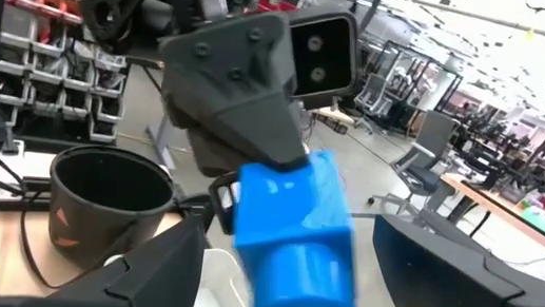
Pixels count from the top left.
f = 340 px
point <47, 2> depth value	68.6 inches
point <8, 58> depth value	68.2 inches
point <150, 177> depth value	22.2 inches
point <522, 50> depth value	207.0 inches
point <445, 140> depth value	135.2 inches
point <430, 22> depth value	236.0 inches
